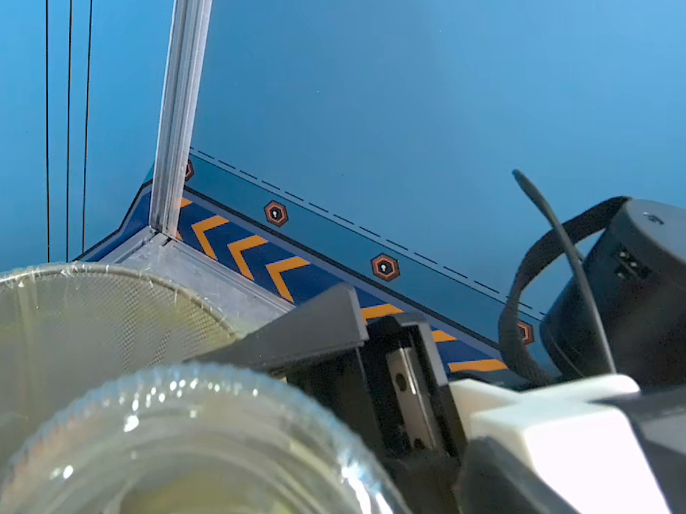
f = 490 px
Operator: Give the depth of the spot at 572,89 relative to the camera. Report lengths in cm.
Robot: I'd estimate 64.4 cm.
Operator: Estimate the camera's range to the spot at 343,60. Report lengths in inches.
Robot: It's 27.5 in away.
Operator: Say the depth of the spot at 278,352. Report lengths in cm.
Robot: The depth is 16.9 cm.
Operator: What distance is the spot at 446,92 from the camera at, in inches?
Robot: It's roughly 26.9 in from the lens.
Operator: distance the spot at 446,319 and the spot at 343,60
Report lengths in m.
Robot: It's about 0.409 m.
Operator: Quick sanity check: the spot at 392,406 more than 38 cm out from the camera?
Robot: no
